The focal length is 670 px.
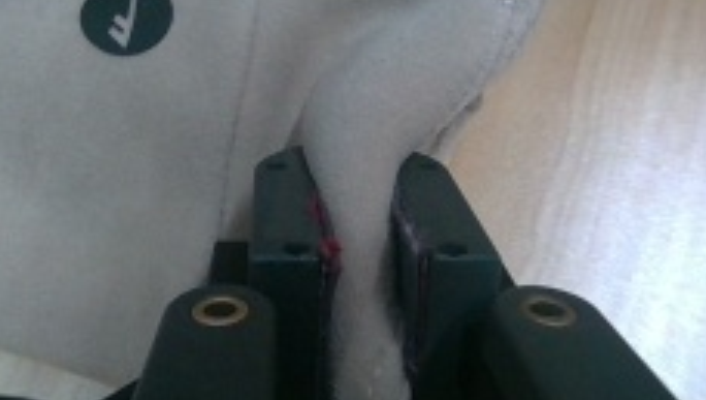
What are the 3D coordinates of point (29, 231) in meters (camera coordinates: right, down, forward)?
(-0.057, 0.005, 0.113)

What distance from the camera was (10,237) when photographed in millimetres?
111

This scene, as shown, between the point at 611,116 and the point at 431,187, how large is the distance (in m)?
0.083

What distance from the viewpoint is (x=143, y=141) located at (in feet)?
0.404

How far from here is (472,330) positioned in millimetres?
79

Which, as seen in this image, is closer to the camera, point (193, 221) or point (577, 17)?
point (193, 221)

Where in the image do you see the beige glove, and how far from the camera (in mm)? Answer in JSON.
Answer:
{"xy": [10, 156], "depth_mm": 117}

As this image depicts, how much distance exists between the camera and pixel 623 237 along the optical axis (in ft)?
0.493

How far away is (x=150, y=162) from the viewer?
12.1 centimetres

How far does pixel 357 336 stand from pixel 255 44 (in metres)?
0.067

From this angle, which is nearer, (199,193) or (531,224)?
(199,193)

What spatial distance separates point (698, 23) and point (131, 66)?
13.2cm

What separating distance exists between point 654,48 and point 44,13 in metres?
0.138

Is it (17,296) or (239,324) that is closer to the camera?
(239,324)

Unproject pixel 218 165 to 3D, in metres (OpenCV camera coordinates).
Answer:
(-0.025, -0.006, 0.121)

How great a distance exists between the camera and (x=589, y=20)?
0.169 m

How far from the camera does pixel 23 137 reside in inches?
4.69

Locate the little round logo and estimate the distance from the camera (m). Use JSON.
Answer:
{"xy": [125, 20], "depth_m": 0.133}

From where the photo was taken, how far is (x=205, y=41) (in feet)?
0.429
